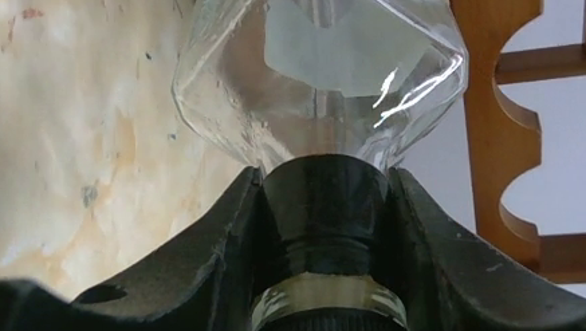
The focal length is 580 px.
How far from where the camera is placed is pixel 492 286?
75mm

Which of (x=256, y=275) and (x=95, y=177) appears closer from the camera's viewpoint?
(x=256, y=275)

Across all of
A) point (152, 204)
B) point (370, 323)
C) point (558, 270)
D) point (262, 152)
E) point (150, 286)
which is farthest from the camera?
point (558, 270)

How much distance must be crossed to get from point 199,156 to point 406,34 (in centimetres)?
14.2

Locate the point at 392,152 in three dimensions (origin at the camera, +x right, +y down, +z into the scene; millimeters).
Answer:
(26, -4, 149)

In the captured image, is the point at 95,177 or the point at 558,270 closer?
the point at 95,177

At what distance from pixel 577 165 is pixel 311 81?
60.1 cm

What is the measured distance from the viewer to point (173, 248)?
9.5cm

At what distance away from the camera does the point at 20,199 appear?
6.18 inches

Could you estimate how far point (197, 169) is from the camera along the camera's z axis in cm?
25.9

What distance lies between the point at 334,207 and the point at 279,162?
2.3cm

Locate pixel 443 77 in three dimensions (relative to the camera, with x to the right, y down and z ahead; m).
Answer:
(0.040, -0.023, 0.149)

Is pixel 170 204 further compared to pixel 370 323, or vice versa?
pixel 170 204

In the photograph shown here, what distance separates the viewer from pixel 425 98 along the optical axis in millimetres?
151

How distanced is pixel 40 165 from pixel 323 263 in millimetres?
97

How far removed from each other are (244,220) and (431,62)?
6.7 cm

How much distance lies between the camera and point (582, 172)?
0.646 meters

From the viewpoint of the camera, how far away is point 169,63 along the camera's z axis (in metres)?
0.239

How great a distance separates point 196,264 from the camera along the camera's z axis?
87mm

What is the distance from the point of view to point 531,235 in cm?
35.1

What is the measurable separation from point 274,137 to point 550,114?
58.5 cm

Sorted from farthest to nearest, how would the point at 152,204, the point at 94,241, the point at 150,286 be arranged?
the point at 152,204 → the point at 94,241 → the point at 150,286

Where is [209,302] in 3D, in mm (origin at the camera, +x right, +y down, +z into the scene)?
(-9, 15, 69)
